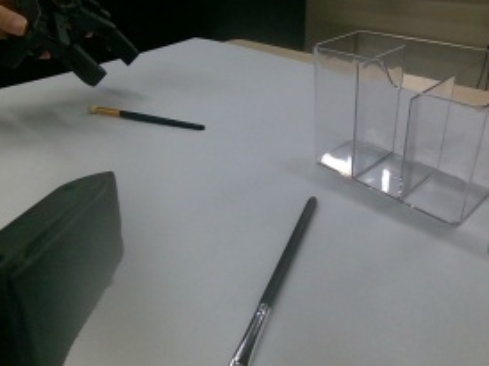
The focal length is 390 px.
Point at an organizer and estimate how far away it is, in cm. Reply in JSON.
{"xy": [414, 95], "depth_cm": 23.7}
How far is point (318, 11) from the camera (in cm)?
180.3
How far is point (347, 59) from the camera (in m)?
0.265
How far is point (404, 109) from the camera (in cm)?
24.6
